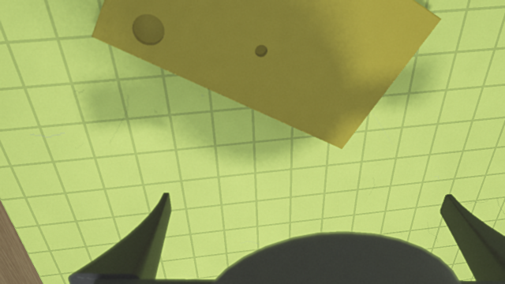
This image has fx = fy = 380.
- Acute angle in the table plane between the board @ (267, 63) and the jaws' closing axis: 29 deg
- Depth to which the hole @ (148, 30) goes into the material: 4 mm
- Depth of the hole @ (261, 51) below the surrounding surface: 3 mm
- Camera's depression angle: 57 deg
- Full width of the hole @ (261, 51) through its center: 5 mm
